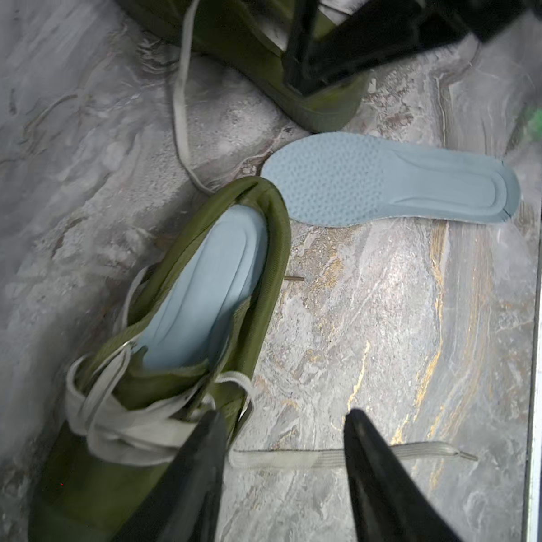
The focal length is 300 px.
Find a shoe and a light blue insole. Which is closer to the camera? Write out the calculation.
Shoe: at (229, 36), depth ≈ 23.1 cm
Light blue insole: at (347, 179), depth ≈ 27.9 cm
Depths: 23.1 < 27.9
Closer to the camera: shoe
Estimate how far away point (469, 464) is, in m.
0.255
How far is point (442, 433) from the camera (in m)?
0.256
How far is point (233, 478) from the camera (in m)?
0.229
